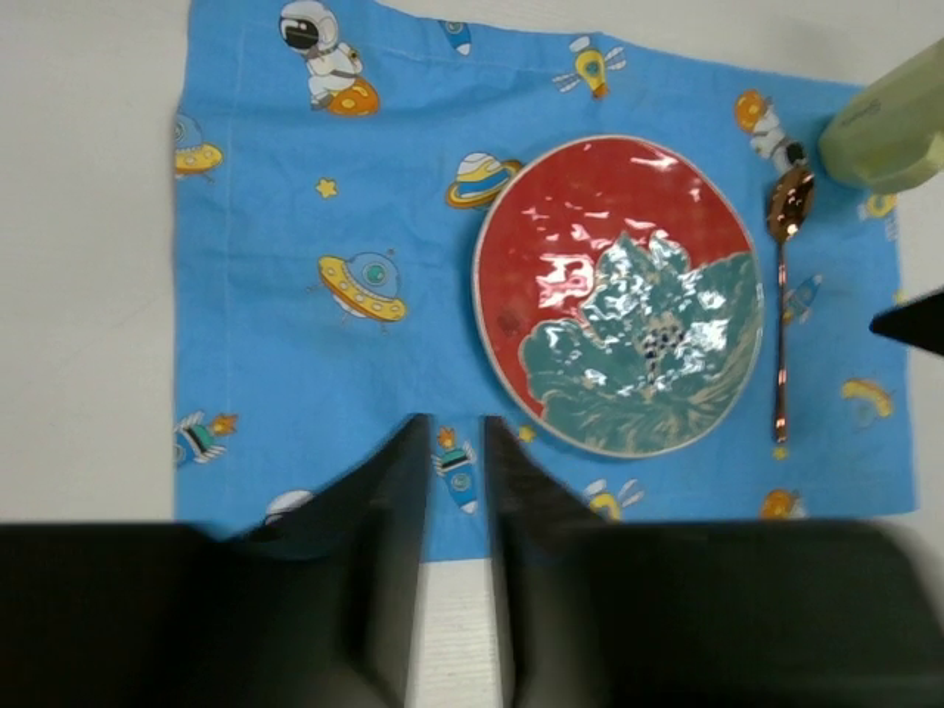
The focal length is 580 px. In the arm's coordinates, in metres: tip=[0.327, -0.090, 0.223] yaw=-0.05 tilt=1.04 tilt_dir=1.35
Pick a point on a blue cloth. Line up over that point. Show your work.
Blue cloth: pixel (292, 188)
Where the gripper would land: (370, 432)
Offset right in the picture ≈ -0.049 m
Offset up in the picture ≈ 0.145 m
Picture right, in the arm's axes = (cos(yaw), sin(yaw)) = (cos(-0.05), sin(-0.05)) = (0.999, -0.050)
Picture up, in the arm's axes = (-sin(yaw), cos(yaw)) = (0.050, 0.999)
Move = offset right · picture right + offset up · picture up = -0.049 · (0.999, -0.050) + 0.145 · (0.050, 0.999) = (-0.042, 0.147) m
New position = tip + move = (0.327, -0.090) + (-0.042, 0.147) = (0.285, 0.057) m
Length of the move = √((-0.042)² + 0.147²) = 0.153 m
Lined up before the move (within 0.02 m)? 0.153 ≥ 0.02, so no
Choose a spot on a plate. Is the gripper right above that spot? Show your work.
Plate: pixel (617, 273)
Where the gripper would land: (370, 432)
Offset right in the picture ≈ 0.164 m
Offset up in the picture ≈ 0.107 m
Picture right, in the arm's axes = (cos(yaw), sin(yaw)) = (cos(-0.05), sin(-0.05)) = (0.999, -0.050)
Picture up, in the arm's axes = (-sin(yaw), cos(yaw)) = (0.050, 0.999)
Move = offset right · picture right + offset up · picture up = 0.164 · (0.999, -0.050) + 0.107 · (0.050, 0.999) = (0.169, 0.099) m
New position = tip + move = (0.327, -0.090) + (0.169, 0.099) = (0.496, 0.009) m
Length of the move = √(0.169² + 0.099²) = 0.196 m
Lined up (within 0.02 m)? 0.196 ≥ 0.02, so no
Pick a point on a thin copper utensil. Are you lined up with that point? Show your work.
Thin copper utensil: pixel (791, 199)
Where the gripper would land: (370, 432)
Offset right in the picture ≈ 0.313 m
Offset up in the picture ≈ 0.175 m
Picture right, in the arm's axes = (cos(yaw), sin(yaw)) = (cos(-0.05), sin(-0.05)) = (0.999, -0.050)
Picture up, in the arm's axes = (-sin(yaw), cos(yaw)) = (0.050, 0.999)
Move = offset right · picture right + offset up · picture up = 0.313 · (0.999, -0.050) + 0.175 · (0.050, 0.999) = (0.321, 0.159) m
New position = tip + move = (0.327, -0.090) + (0.321, 0.159) = (0.648, 0.069) m
Length of the move = √(0.321² + 0.159²) = 0.358 m
Lined up (within 0.02 m)? 0.358 ≥ 0.02, so no
